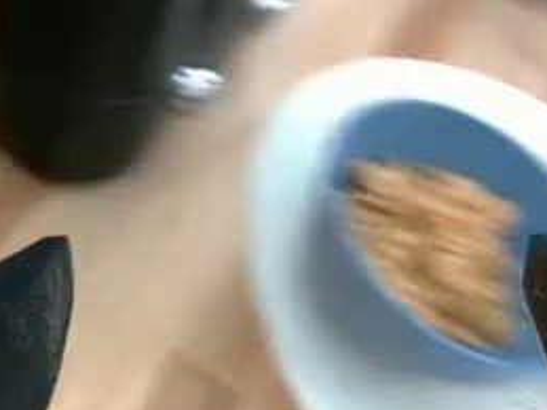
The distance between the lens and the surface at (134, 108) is 0.32 m.
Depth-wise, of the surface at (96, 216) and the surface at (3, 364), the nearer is the surface at (3, 364).
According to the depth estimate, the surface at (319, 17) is 0.52 m from the camera.
